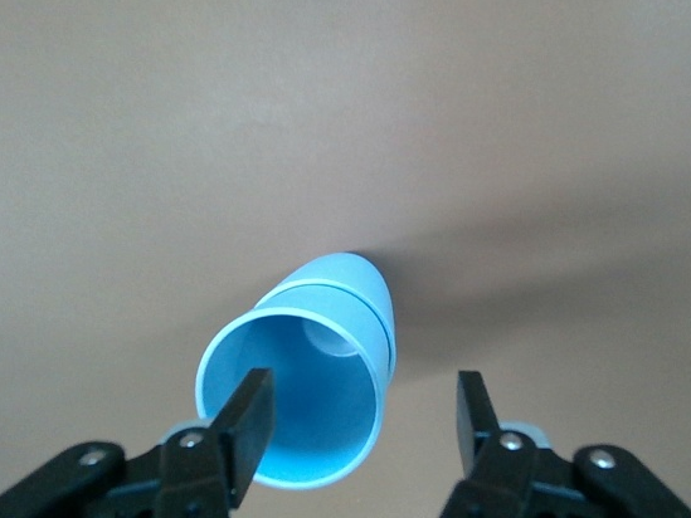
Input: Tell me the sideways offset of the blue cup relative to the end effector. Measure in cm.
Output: Left: 2.5 centimetres
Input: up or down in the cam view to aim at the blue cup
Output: Down
